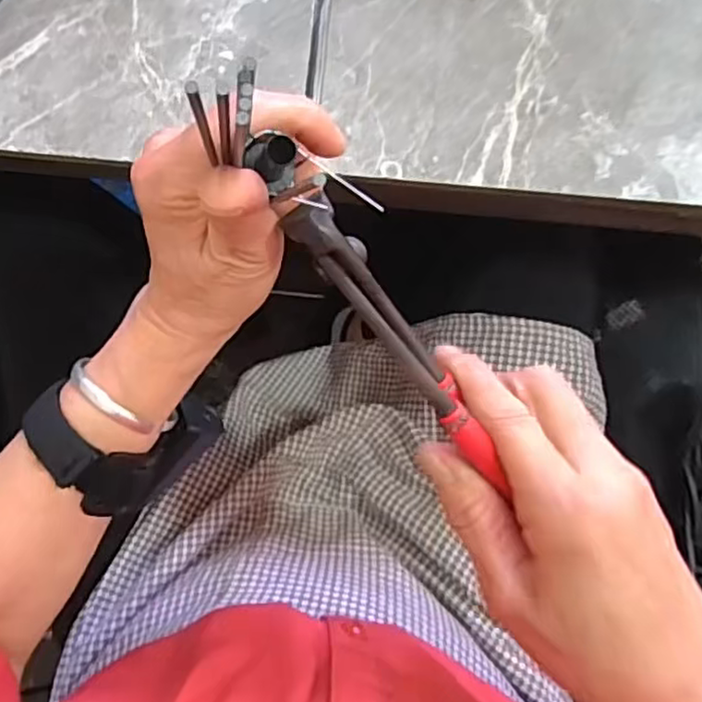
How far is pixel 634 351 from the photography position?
1.868 ft

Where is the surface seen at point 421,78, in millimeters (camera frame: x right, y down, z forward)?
(37, -155, 383)

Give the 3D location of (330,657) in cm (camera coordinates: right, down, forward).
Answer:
(-1.3, 13.5, 31.5)

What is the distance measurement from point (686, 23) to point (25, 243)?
1.517 ft

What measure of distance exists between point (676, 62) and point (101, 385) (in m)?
0.353

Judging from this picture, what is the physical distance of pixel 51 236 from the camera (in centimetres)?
49.8

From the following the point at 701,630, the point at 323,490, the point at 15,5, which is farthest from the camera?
the point at 323,490

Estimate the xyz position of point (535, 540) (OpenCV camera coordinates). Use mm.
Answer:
(60, 64, 251)

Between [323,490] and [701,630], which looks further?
[323,490]

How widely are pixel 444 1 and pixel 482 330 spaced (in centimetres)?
25.2

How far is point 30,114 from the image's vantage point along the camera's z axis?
360 millimetres

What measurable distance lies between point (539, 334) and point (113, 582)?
0.362m

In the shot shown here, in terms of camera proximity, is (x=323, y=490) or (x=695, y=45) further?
(x=323, y=490)

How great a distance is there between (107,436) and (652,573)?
0.215 meters

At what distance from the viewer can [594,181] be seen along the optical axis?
0.389 m

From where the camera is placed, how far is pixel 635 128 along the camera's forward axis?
0.392 metres

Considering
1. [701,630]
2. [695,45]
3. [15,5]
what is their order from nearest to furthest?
1. [701,630]
2. [15,5]
3. [695,45]

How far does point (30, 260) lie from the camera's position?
0.502 m

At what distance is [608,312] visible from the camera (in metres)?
0.579

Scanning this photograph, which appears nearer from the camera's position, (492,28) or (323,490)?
(492,28)

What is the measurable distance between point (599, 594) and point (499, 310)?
31.4 cm

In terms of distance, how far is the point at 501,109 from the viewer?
386 mm

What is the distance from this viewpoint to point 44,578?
0.308 metres
